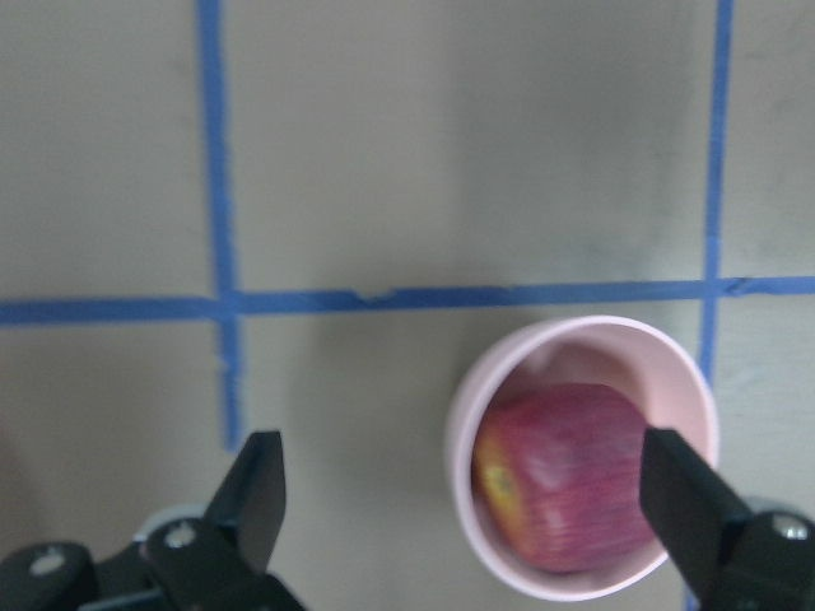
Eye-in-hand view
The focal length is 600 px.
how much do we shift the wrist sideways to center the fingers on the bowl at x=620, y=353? 3.2 inches to the right
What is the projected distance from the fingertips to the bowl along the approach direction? 4.9 inches
